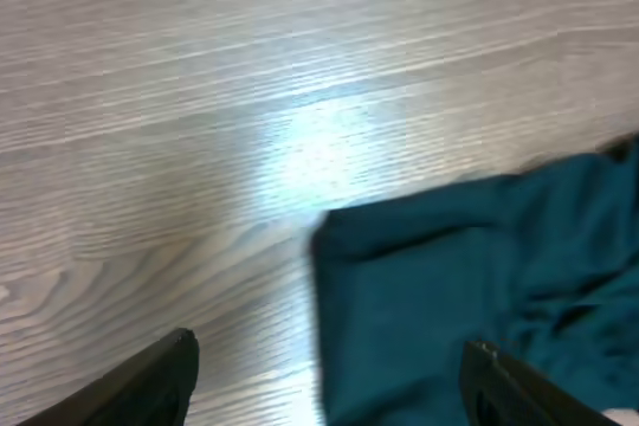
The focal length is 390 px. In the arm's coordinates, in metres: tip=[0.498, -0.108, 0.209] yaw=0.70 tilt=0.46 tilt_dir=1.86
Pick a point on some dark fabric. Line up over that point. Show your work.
Dark fabric: at (544, 260)
Going straight down, the gripper lands at: (277, 247)
Offset right in the picture: about 0.233 m
Offset up in the picture: about -0.014 m
Picture right, in the arm's axes = (cos(yaw), sin(yaw)) = (cos(0.70), sin(0.70)) = (0.765, 0.644)
Picture up, in the arm's axes = (-sin(yaw), cos(yaw)) = (-0.644, 0.765)
Move = offset right * picture right + offset up * picture up = 0.233 * (0.765, 0.644) + (-0.014) * (-0.644, 0.765) = (0.187, 0.139) m
Target = tip + move = (0.498, -0.108) + (0.187, 0.139) = (0.685, 0.031) m
Distance to move = sqrt(0.187^2 + 0.139^2) = 0.233 m
Lined up already (within 0.02 m)? 0.233 >= 0.02, so no
